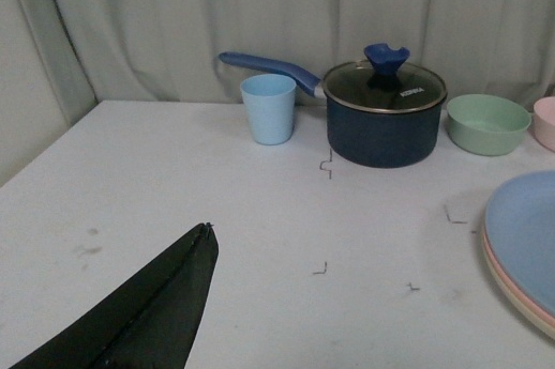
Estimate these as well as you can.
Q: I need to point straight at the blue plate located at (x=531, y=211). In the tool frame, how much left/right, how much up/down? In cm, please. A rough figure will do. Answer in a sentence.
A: Move the gripper 20 cm to the right and 24 cm down.
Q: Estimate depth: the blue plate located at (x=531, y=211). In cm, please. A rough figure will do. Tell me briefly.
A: The depth at the blue plate is 48 cm.
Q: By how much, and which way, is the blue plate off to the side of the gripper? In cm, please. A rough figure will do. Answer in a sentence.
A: The left-right offset of the blue plate with respect to the end effector is 20 cm to the right.
